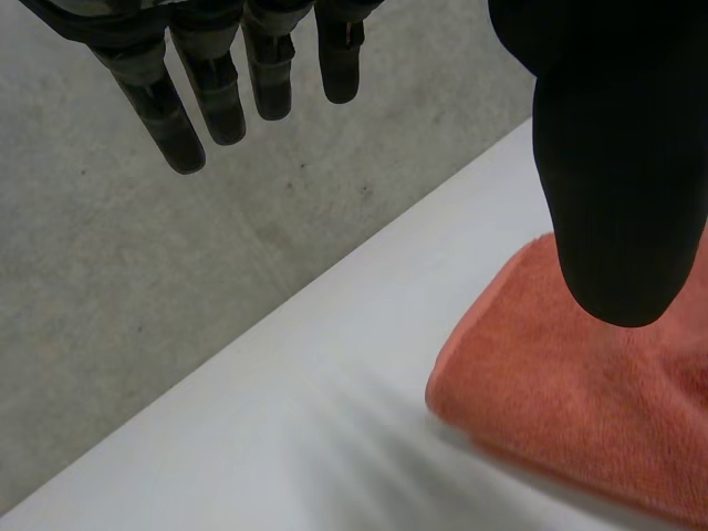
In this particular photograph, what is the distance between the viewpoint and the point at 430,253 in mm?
576

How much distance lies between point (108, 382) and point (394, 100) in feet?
2.107

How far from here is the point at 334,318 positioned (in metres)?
0.559

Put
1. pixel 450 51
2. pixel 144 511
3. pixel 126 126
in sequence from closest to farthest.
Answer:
1. pixel 144 511
2. pixel 126 126
3. pixel 450 51

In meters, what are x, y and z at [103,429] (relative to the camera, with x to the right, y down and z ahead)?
(-0.362, 0.231, 0.620)

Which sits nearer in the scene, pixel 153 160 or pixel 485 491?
pixel 485 491

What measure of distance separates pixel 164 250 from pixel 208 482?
356mm

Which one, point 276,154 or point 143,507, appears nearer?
point 143,507

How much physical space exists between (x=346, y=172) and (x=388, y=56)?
0.216 metres

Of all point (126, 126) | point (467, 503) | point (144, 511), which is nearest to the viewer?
point (467, 503)

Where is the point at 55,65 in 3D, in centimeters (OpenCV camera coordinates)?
(-38.3, -26.1, 55.1)

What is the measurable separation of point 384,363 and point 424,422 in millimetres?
97

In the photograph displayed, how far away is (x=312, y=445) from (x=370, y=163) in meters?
0.518

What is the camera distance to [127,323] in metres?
0.621

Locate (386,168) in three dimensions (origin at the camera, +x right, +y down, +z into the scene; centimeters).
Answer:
(5.6, -17.9, 77.4)

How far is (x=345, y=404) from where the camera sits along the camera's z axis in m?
0.395

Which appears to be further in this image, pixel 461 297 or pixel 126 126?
pixel 126 126

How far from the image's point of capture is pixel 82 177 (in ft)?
1.893

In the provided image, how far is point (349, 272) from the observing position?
2.216ft

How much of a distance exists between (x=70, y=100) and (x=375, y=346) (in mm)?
507

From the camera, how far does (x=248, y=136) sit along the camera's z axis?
0.665 meters

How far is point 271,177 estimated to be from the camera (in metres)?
0.687

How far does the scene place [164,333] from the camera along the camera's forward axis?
2.111 feet
